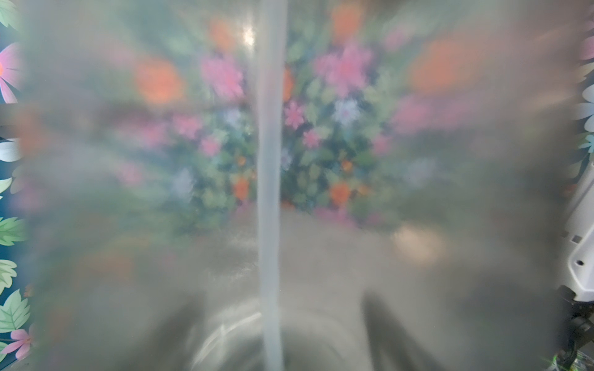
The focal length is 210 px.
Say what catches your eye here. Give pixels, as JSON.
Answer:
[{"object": "dip tube", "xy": [269, 160]}]

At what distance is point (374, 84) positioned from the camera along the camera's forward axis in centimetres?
54.3
